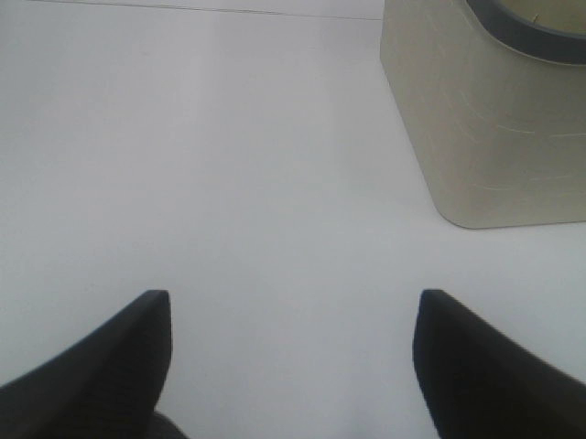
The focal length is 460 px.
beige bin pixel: (495,119)
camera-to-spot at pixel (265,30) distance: 65 cm.
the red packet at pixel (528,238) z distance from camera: Not in view.
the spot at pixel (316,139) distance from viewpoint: 51 cm.
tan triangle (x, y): Not in view.
